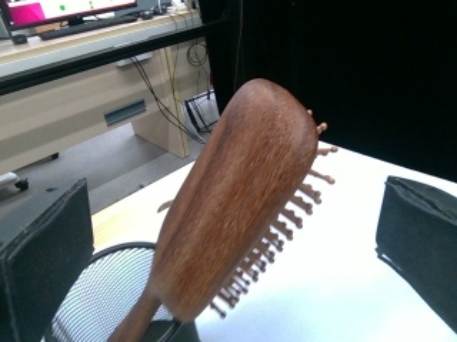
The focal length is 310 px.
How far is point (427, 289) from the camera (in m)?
0.076
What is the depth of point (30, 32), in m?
1.398
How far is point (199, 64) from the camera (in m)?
1.611
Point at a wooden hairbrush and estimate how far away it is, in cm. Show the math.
Pixel: (217, 240)
Endpoints: (178, 319), (300, 105)
Apparent size = √((300 − 178)² + (319 − 105)²) = 246 px
True size ≈ 11.6 cm
Depth = focal length × true size / apparent size = 310 × 11.6 / 246 = 14.6 cm
